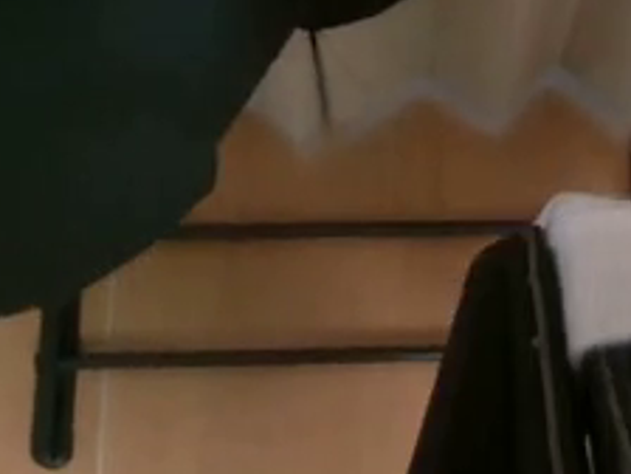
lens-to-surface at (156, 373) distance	117.1 centimetres
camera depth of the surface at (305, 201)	123.1 centimetres
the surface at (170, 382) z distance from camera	116.6 centimetres
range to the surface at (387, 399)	113.3 centimetres
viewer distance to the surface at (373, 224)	119.7 centimetres
